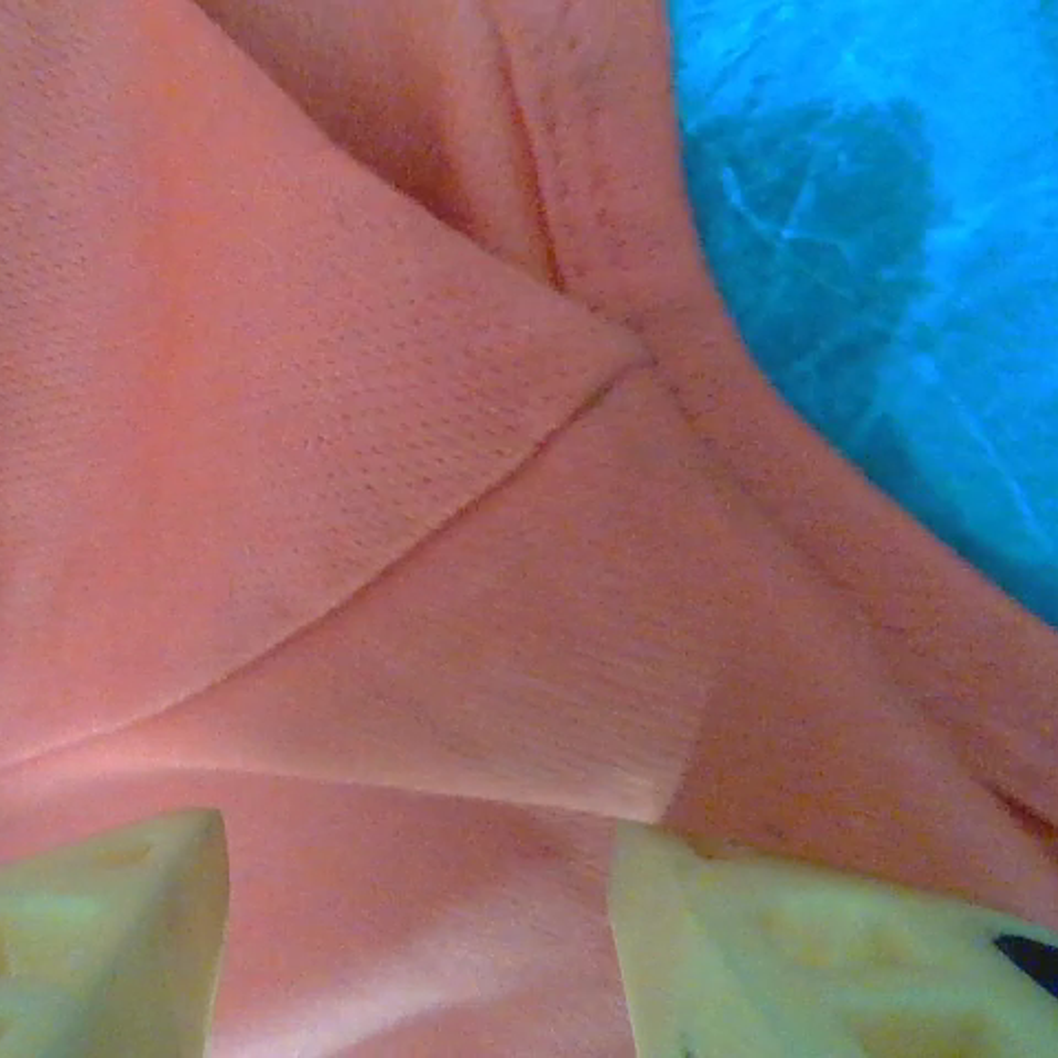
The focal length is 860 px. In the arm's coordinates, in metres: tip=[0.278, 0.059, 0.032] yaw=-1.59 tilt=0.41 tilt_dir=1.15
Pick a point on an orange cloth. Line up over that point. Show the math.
Orange cloth: pixel (241, 408)
Where the gripper would land: (436, 815)
Offset right in the picture ≈ -0.024 m
Offset up in the picture ≈ 0.046 m
Picture right, in the arm's axes = (cos(yaw), sin(yaw)) = (cos(-1.59), sin(-1.59)) = (-0.019, -1.000)
Picture up, in the arm's axes = (-sin(yaw), cos(yaw)) = (1.000, -0.019)
Move = offset right × picture right + offset up × picture up = -0.024 × (-0.019, -1.000) + 0.046 × (1.000, -0.019) = (0.046, 0.023) m
Target = tip + move = (0.278, 0.059) + (0.046, 0.023) = (0.324, 0.082) m
Distance to move = √(0.046² + 0.023²) = 0.051 m
Lined up to begin with (within 0.02 m)? 0.051 ≥ 0.02, so no
